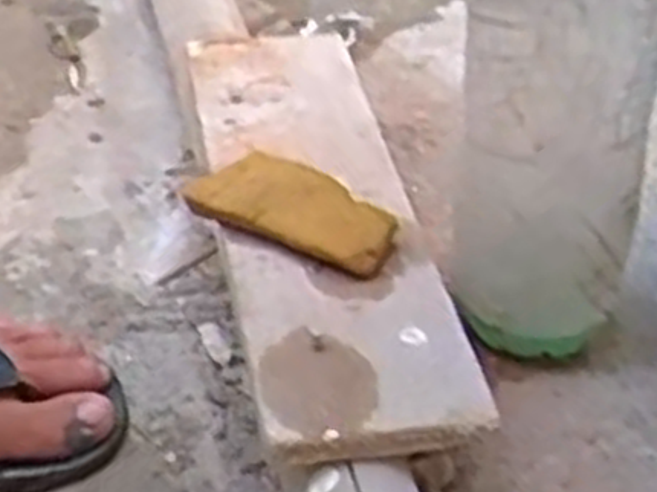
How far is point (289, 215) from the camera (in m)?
0.559
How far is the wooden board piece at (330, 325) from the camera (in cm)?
59.7
